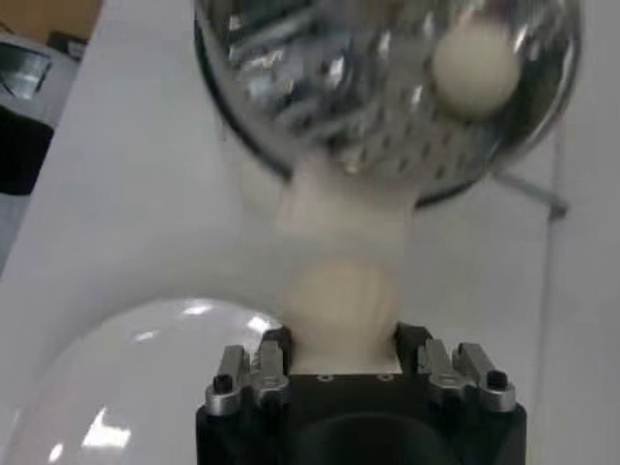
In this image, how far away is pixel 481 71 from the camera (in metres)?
0.332

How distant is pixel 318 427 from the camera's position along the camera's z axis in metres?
0.133

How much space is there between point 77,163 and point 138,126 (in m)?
0.073

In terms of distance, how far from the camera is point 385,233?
282mm

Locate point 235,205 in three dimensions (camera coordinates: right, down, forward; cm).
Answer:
(-8.1, -3.0, 46.2)

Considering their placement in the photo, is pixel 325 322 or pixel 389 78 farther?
pixel 389 78

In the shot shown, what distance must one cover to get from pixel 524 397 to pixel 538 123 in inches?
13.13

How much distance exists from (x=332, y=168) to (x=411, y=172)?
0.104 meters

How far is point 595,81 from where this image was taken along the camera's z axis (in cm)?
57.5

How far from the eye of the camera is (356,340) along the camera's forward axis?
22.7 centimetres

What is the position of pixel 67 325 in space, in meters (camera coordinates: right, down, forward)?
(-0.237, 0.091, 0.411)

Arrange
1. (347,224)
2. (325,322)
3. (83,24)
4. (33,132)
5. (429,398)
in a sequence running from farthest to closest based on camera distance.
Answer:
(83,24) → (33,132) → (347,224) → (325,322) → (429,398)

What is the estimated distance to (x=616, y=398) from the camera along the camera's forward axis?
0.488 m

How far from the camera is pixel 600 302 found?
511 millimetres

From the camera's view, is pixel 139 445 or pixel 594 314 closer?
pixel 139 445

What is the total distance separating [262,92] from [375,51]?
0.108 meters

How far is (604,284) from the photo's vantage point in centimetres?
51.7

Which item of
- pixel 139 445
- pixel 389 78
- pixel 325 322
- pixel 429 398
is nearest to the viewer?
pixel 429 398

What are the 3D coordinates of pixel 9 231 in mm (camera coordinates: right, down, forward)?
(-623, -1, 881)

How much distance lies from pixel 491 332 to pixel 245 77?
38.9 cm

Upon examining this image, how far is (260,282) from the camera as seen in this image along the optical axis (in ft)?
1.479

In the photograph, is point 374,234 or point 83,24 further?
point 83,24

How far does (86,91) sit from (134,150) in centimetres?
8.4
